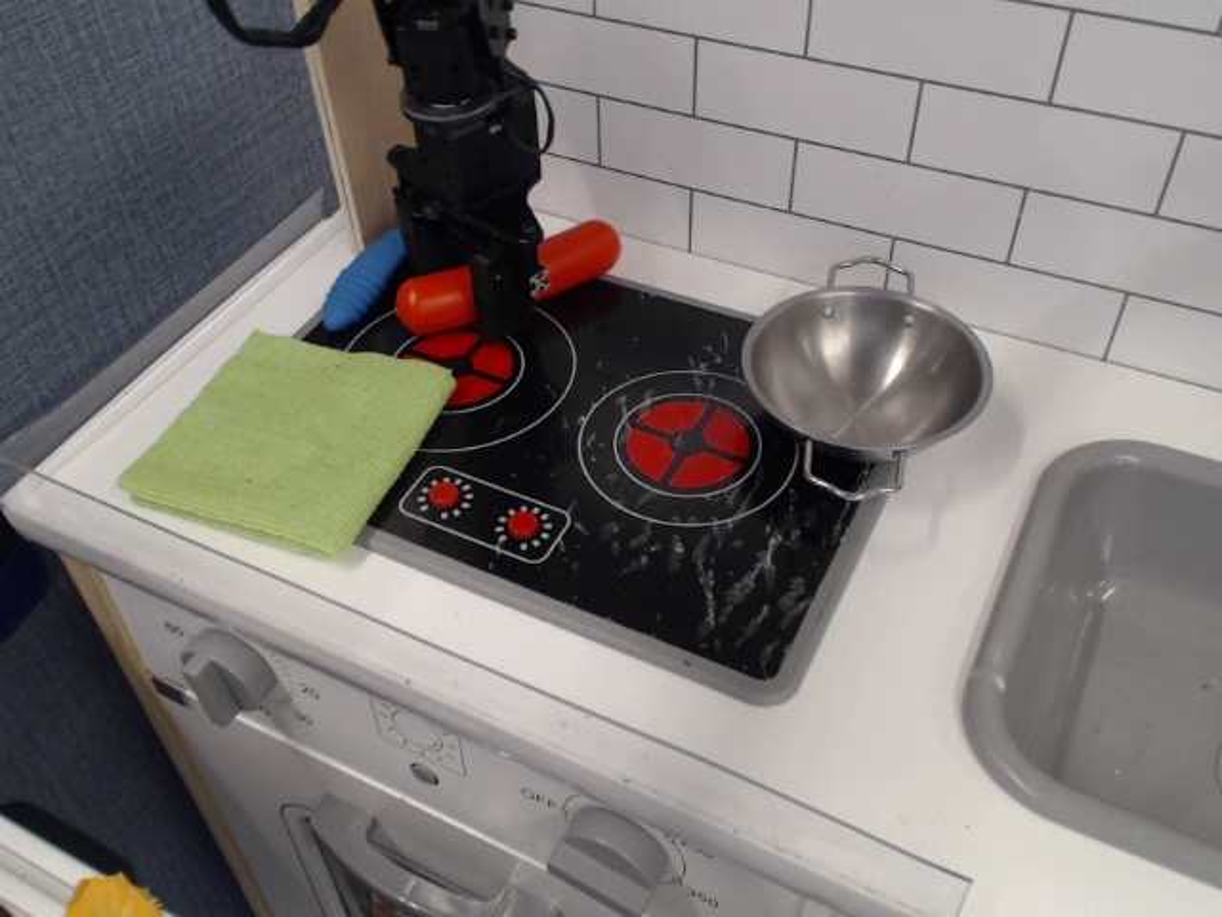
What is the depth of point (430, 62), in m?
0.457
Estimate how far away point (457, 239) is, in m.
0.525
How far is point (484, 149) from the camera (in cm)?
48.7
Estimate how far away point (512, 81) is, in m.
0.485
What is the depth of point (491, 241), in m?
0.509
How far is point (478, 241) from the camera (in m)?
0.512
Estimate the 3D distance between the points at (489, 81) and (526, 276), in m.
0.081
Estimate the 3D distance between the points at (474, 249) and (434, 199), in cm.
2.9
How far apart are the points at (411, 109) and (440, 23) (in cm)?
3.7
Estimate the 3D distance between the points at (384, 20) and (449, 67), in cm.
3.0
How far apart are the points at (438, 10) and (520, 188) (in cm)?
8.2
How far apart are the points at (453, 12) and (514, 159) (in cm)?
7.0
